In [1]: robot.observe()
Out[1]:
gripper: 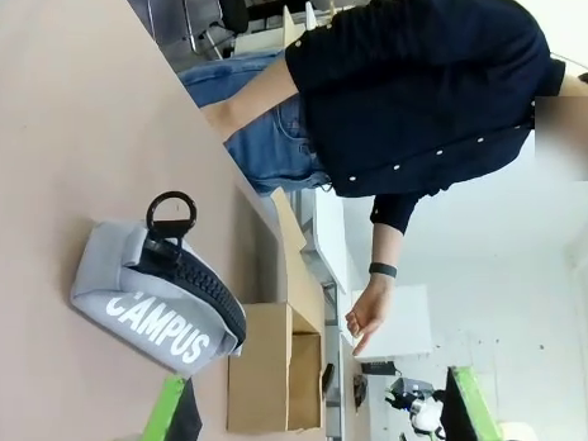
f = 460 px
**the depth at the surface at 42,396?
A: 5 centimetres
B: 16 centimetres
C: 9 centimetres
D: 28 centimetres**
D

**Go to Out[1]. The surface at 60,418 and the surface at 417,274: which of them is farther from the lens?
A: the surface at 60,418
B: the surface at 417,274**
B

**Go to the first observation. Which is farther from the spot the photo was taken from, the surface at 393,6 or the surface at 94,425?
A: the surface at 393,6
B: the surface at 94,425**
A

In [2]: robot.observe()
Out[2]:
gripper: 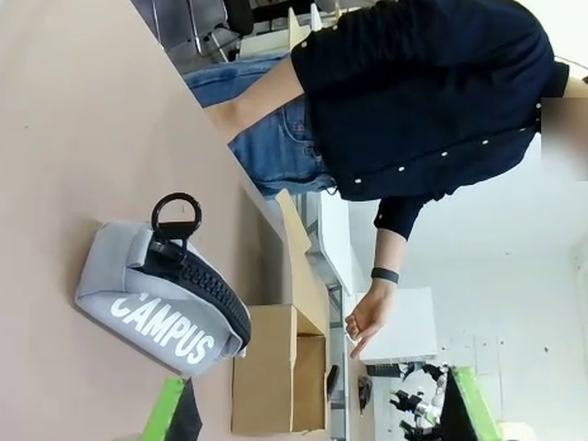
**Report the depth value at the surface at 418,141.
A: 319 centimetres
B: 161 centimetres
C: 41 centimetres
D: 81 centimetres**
D

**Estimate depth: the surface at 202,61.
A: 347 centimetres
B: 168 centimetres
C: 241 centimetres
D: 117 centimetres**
C

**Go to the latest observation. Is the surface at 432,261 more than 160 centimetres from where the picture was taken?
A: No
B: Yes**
B

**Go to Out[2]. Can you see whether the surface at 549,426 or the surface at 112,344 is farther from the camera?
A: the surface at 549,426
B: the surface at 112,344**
A

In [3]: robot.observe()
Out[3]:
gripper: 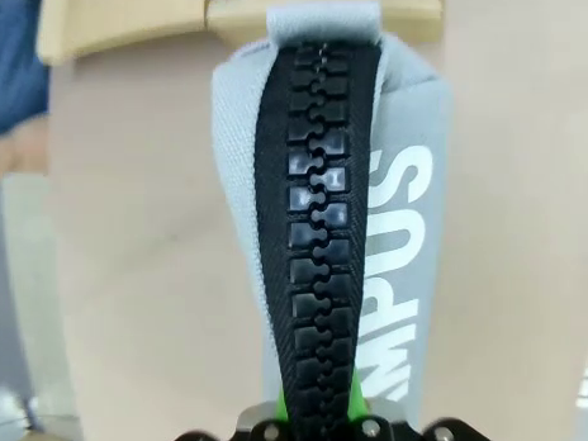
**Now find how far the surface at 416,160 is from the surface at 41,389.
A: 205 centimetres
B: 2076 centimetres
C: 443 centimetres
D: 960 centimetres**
A

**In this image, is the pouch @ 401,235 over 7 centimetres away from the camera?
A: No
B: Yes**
B

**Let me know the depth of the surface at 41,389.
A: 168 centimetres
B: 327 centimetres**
A

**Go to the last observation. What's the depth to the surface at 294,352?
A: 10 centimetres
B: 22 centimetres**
A

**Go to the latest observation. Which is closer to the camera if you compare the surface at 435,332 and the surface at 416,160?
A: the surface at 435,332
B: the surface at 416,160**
B

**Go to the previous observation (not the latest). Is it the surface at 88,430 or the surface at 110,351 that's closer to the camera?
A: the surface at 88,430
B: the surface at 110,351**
A

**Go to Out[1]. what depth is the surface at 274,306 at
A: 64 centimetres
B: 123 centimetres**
A

